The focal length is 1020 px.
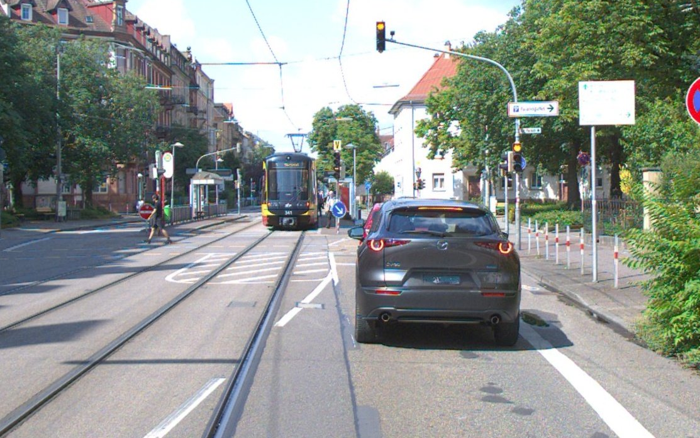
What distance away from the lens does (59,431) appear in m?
6.82

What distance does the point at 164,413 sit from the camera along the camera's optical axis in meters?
7.30

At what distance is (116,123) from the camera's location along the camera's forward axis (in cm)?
7293

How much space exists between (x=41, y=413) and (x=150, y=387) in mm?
1082

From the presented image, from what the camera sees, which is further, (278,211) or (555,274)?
(278,211)

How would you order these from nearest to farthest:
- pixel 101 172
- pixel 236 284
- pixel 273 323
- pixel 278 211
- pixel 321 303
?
pixel 273 323, pixel 321 303, pixel 236 284, pixel 278 211, pixel 101 172

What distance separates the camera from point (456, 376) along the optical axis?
9.00 meters

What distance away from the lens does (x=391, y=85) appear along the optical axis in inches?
2554

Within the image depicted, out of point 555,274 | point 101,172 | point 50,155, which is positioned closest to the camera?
point 555,274

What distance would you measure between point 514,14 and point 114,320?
39064mm

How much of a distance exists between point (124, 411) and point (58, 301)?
342 inches

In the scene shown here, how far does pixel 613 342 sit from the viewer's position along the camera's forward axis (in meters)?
11.3

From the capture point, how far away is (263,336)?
37.1 ft

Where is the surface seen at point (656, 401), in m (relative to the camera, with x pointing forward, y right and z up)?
(8.03, 2.45, -1.39)

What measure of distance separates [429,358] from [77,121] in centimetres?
5535

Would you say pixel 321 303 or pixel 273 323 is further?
pixel 321 303

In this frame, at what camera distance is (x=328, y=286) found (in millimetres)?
17869

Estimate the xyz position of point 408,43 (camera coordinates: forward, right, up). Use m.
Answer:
(30.21, 1.75, 4.99)

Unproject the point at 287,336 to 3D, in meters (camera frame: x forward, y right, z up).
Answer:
(11.25, -0.68, -1.23)

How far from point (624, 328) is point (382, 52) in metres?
18.1

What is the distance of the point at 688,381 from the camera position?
8956 millimetres

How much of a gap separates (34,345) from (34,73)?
51.2 metres
